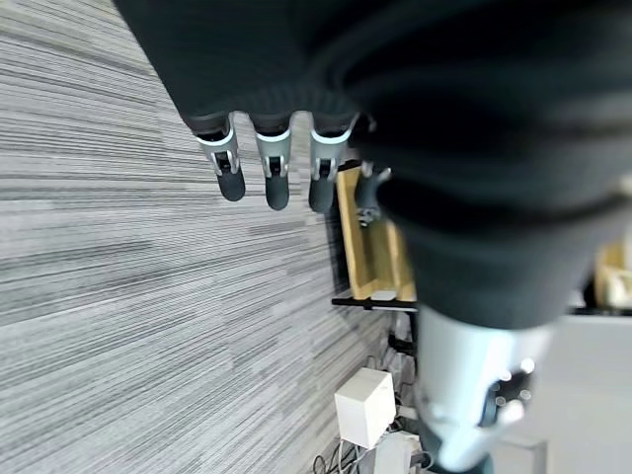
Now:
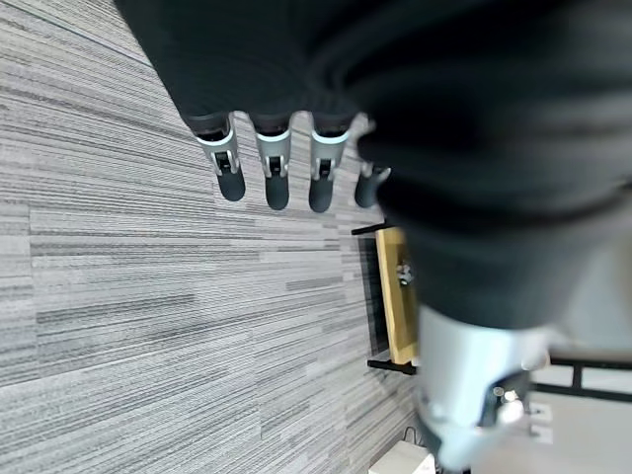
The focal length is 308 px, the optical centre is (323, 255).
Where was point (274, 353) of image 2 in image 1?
[240, 295]
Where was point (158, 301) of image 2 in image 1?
[113, 248]
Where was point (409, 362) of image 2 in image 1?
[369, 298]
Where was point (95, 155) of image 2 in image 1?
[17, 86]
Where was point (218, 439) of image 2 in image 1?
[191, 376]
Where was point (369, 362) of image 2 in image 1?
[333, 301]
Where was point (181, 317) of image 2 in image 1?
[140, 264]
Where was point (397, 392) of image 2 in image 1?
[359, 326]
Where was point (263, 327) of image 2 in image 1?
[228, 271]
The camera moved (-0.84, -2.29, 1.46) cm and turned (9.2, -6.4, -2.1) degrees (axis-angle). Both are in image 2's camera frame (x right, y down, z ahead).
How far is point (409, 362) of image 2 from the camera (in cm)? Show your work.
Same point in image 1: (369, 298)
Lens distortion: small
Corrected for the turn = (369, 298) rotated by (-9.2, 6.4, 2.1) degrees = (405, 354)
Shift in y = 354 − 362 = -8 px, too small to triangulate
Depth by eye ≈ 119.2 cm
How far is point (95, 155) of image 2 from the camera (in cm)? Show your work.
Same point in image 1: (17, 86)
Lens distortion: too large to triangulate
Depth by eye ≈ 57.5 cm
